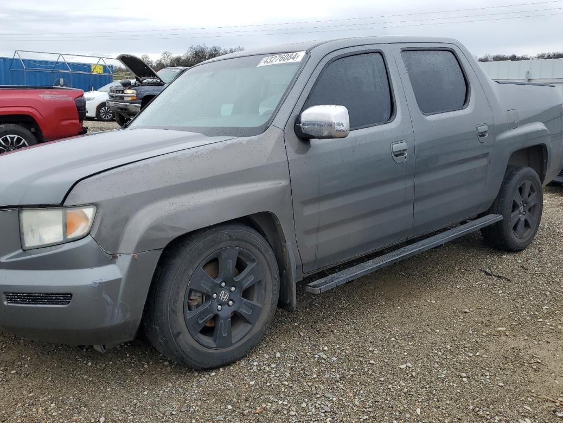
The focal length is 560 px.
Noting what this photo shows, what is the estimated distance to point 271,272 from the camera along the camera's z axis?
10.3ft

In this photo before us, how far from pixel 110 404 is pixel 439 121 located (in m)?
2.82

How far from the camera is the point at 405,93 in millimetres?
3860

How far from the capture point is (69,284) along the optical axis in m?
2.50

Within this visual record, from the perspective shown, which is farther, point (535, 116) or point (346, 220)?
point (535, 116)

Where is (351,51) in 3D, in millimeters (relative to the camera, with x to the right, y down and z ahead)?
(457, -1043, 3650)

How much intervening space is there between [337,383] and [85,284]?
138 cm

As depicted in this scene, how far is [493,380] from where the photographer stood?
2988mm

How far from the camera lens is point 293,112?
3223mm

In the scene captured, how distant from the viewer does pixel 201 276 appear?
2851 millimetres

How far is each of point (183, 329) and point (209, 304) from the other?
189 millimetres

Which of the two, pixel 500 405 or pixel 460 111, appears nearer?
pixel 500 405

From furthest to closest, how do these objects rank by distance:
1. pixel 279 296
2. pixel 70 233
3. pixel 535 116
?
pixel 535 116
pixel 279 296
pixel 70 233

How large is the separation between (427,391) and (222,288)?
1.18 meters

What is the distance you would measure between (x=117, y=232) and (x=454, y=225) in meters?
3.11

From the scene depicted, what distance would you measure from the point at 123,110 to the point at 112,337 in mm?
11976

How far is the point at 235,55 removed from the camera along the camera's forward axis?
4.01 m

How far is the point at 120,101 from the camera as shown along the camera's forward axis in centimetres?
1397

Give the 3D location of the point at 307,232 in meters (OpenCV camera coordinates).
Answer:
(0.15, 0.12, 3.26)

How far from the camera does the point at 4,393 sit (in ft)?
9.18

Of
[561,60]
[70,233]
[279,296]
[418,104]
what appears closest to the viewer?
[70,233]

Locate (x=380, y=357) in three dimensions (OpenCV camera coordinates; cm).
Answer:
(57, 83, 322)

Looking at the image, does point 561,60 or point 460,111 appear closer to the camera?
point 460,111
